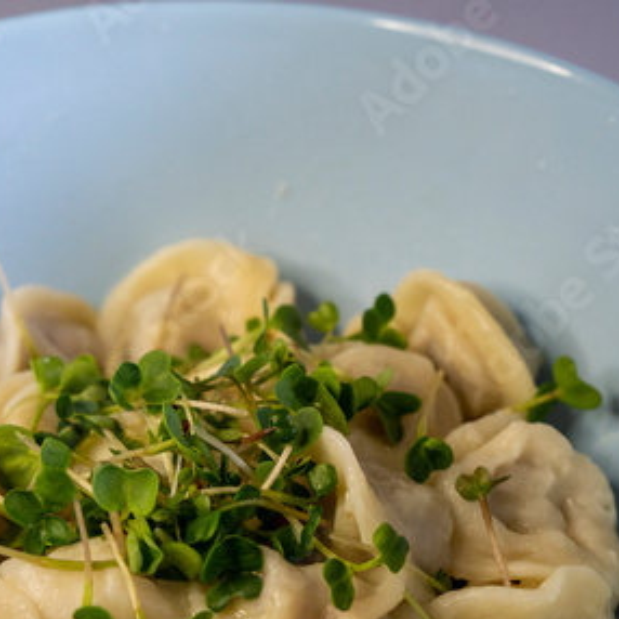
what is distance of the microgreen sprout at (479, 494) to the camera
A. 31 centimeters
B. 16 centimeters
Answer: A. 31 centimeters
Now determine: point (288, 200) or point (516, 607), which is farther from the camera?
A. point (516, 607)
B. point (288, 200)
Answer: B. point (288, 200)
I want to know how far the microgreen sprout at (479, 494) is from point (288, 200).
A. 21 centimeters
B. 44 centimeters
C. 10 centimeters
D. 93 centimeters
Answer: C. 10 centimeters
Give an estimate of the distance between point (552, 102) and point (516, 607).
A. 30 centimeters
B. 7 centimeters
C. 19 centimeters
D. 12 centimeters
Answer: D. 12 centimeters
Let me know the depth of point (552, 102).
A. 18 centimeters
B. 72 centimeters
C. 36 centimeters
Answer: C. 36 centimeters
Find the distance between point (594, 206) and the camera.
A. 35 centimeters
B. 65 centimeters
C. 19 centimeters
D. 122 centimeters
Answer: A. 35 centimeters
